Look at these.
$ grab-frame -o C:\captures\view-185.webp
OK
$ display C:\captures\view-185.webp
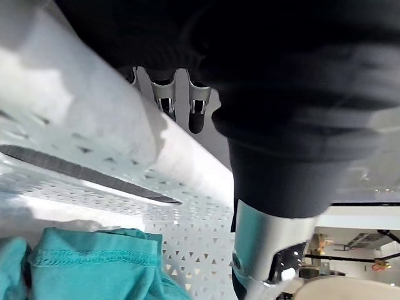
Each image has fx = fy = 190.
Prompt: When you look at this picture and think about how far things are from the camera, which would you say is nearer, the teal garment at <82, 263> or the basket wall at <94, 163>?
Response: The basket wall

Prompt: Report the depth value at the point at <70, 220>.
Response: 19.5 cm

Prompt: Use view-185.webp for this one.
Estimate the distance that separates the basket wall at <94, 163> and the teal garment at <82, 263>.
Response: 11.0 cm

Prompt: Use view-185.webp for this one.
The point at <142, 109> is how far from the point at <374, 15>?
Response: 7.2 cm

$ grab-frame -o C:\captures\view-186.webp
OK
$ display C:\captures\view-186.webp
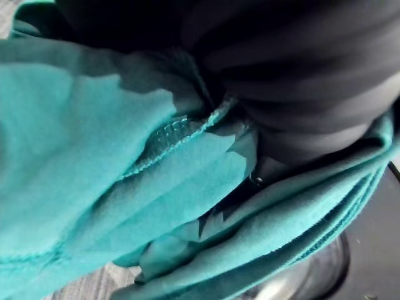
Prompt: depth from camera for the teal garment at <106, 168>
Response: 6.9 cm

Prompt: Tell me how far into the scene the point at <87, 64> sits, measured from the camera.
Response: 6.7 cm

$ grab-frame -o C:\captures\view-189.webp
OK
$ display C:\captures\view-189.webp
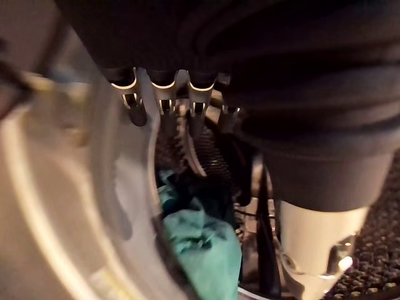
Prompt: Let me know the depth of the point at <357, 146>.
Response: 6.3 cm

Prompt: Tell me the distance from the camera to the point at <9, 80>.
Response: 13.5 cm

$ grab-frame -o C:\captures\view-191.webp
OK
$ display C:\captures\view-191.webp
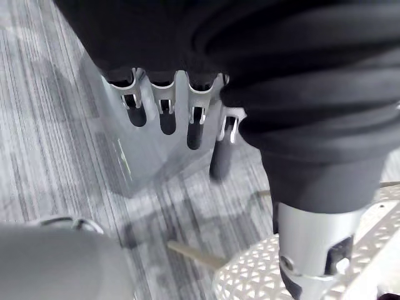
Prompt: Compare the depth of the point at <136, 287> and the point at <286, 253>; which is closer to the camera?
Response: The point at <286, 253>

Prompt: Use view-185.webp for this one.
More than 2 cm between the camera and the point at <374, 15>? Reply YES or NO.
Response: YES

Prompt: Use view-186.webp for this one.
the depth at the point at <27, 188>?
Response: 6.4 cm

